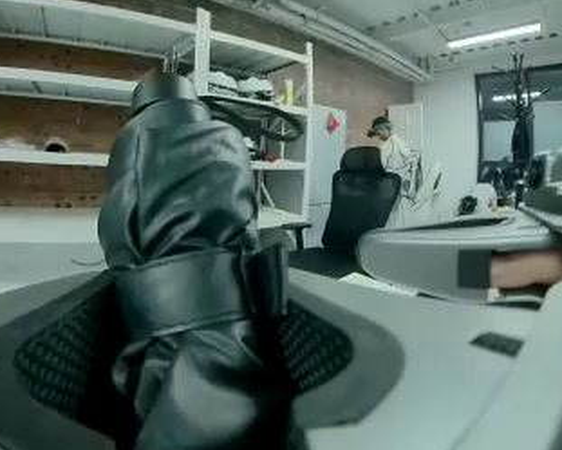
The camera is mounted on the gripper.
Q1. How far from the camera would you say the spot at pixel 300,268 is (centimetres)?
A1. 166.2

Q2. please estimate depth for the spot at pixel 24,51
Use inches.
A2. 38.7

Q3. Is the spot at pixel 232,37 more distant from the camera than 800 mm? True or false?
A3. true

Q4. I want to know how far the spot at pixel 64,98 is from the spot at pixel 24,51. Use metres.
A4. 0.455

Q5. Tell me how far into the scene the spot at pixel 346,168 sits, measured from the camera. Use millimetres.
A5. 1942

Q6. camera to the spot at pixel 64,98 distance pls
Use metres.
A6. 1.265

